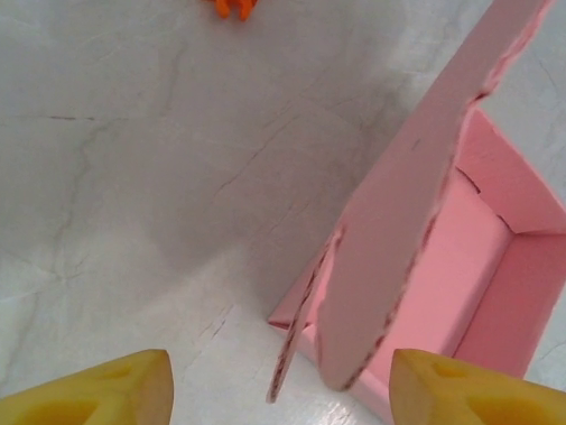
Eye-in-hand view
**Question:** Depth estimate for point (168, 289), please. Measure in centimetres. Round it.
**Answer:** 19 centimetres

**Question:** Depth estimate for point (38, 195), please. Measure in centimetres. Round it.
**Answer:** 18 centimetres

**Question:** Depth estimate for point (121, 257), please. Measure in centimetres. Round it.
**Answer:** 19 centimetres

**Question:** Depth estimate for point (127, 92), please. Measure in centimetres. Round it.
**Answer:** 20 centimetres

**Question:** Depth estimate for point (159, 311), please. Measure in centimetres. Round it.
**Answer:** 19 centimetres

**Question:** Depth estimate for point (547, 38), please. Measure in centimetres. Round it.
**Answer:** 33 centimetres

